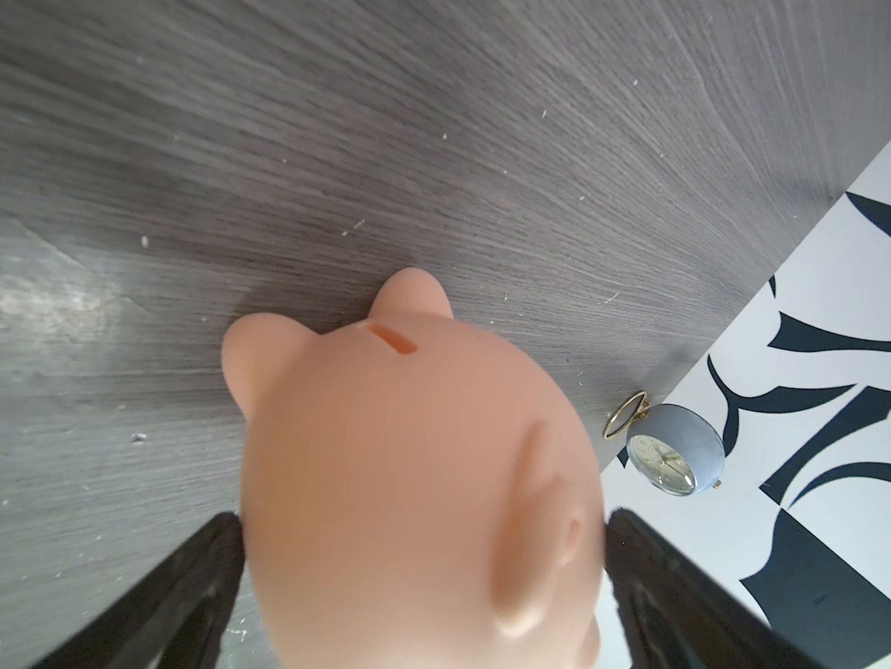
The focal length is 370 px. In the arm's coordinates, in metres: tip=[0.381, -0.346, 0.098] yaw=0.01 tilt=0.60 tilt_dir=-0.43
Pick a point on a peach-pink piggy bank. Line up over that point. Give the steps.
Peach-pink piggy bank: at (423, 503)
Where the gripper would land: (312, 342)
Offset right in the picture ~ -0.001 m
Offset up in the picture ~ 0.025 m, after correcting for the viewing angle (in raw pixels, the point is below the landing spot)
Picture right, in the arm's axes = (cos(yaw), sin(yaw)) = (cos(0.01), sin(0.01)) = (1.000, 0.010)
Picture up, in the arm's axes = (-sin(yaw), cos(yaw)) = (-0.010, 1.000)
Move = offset right * picture right + offset up * picture up = -0.001 * (1.000, 0.010) + 0.025 * (-0.010, 1.000) = (-0.001, 0.025) m
New position = tip + move = (0.381, -0.346) + (-0.001, 0.025) = (0.380, -0.321) m
Distance to move = sqrt((-0.001)**2 + 0.025**2) = 0.025 m
Already lined up (within 0.02 m)? 0.025 >= 0.02, so no
